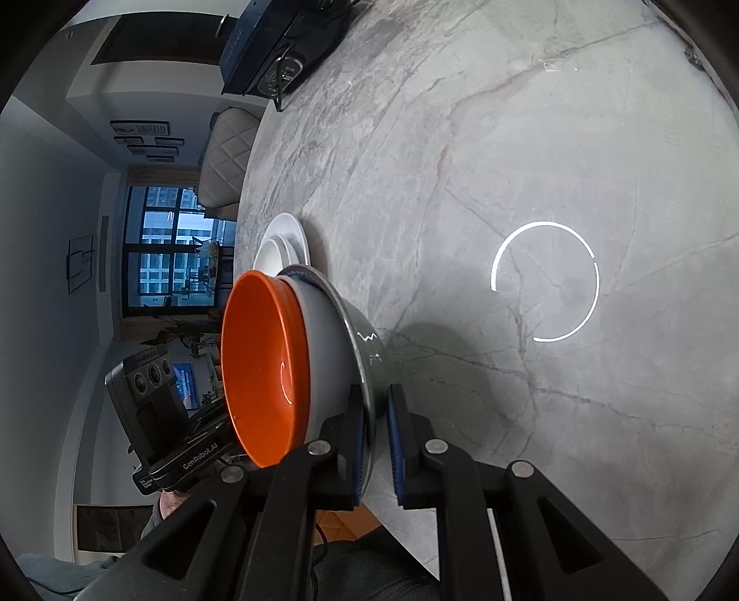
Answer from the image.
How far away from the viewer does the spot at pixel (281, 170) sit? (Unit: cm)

The camera is 44.3 centimetres from the spot at pixel (281, 170).

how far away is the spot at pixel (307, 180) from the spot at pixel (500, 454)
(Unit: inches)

They're about 14.8 inches apart.

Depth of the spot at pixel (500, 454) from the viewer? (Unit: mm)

About 147 millimetres.

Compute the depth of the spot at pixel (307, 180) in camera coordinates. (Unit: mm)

Its depth is about 347 millimetres.

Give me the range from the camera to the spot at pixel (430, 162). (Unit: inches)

It's roughly 7.3 inches from the lens.

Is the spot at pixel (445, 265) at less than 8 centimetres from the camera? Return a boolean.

false

